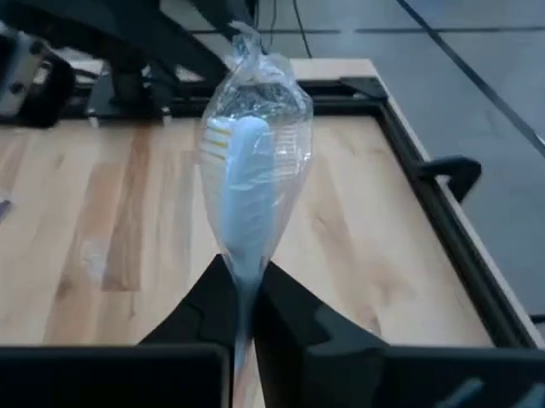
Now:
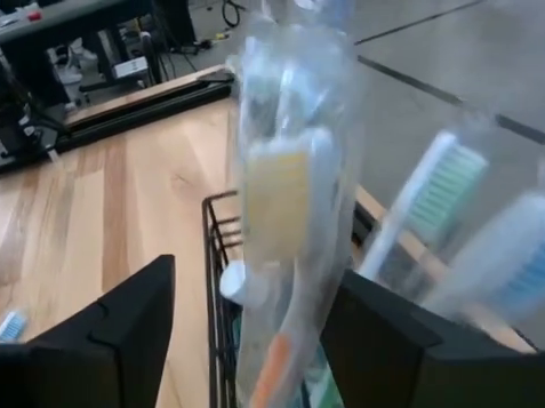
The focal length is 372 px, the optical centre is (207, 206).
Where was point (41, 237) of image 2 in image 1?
[160, 236]
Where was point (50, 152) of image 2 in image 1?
[166, 117]
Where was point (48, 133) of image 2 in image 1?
[163, 89]
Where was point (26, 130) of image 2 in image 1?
[145, 83]
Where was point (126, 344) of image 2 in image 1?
on the gripper
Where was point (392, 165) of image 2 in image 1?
hidden
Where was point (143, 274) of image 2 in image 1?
on the gripper
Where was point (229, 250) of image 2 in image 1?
hidden
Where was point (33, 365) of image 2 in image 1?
on the gripper
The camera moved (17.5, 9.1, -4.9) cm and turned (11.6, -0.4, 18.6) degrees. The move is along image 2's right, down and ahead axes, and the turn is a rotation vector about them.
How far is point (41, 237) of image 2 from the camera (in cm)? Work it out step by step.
Same point in image 1: (160, 236)
Lens distortion: small
Without the rotation = (160, 236) rotated by (-11.6, 0.4, -18.6) degrees = (186, 327)
Shift in x = 186 − 41 = 145 px
Pixels from centre = 186 − 207 = -21 px
Depth = (focal length × move right − pixels from centre × move ahead) / shift = (372 × 17.5 − (-21) × (-4.9)) / 145 = (6510 − 102.9) / 145 = 6407.1 / 145 = 44.2 cm
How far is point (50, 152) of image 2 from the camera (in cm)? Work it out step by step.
Same point in image 1: (166, 117)
Lens distortion: small
Without the rotation = (166, 117) rotated by (-11.6, 0.4, -18.6) degrees = (156, 209)
Shift in x = 156 − 50 = 106 px
Pixels from centre = 156 − 207 = -51 px
Depth = (focal length × move right − pixels from centre × move ahead) / shift = (372 × 17.5 − (-51) × (-4.9)) / 106 = (6510 − 249.9) / 106 = 6260.1 / 106 = 59.1 cm
